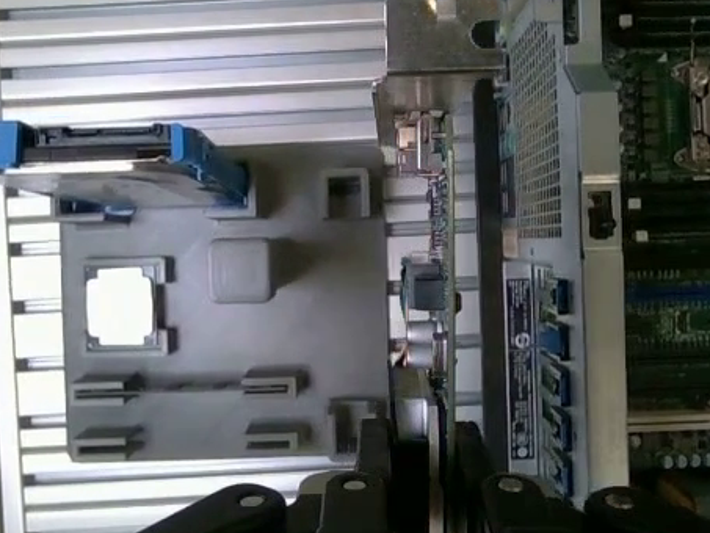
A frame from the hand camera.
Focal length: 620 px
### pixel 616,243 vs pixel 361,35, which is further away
pixel 361,35

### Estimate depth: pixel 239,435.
16.5in

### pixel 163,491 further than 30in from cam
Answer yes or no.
no

